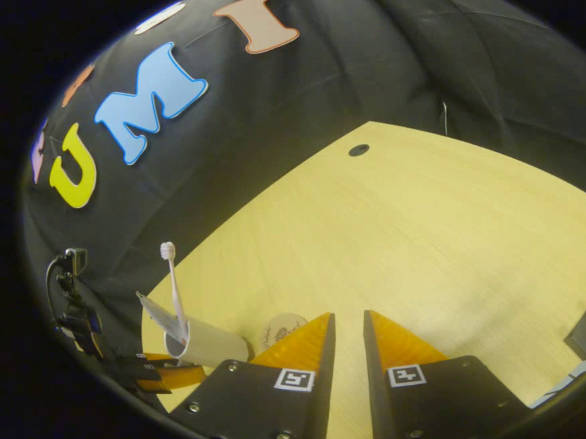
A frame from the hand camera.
So which is further, the cup at (209,346) or the spot at (287,106)? Answer in a sentence.
It would be the spot at (287,106).
So which is further, the spot at (192,102) or the coaster at (280,329)? Answer in a sentence.
It would be the spot at (192,102).
So which is further, the spot at (220,229) or the spot at (194,113)? Answer in a sentence.
It would be the spot at (220,229).
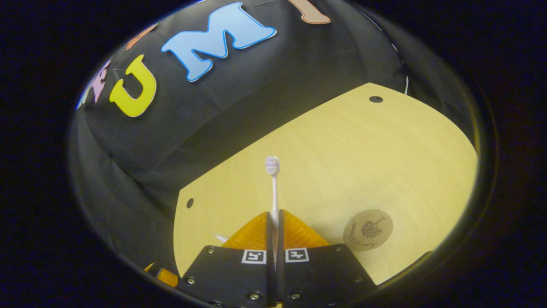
So which is further, the coaster at (368,229) or the spot at (382,180)? Answer in a sentence.
It would be the spot at (382,180).
So which is further, the spot at (386,196) or the spot at (346,76)? Answer in a sentence.
It would be the spot at (346,76).
So which is further, the spot at (387,134) or the spot at (236,156)? Answer in a sentence.
It would be the spot at (236,156).
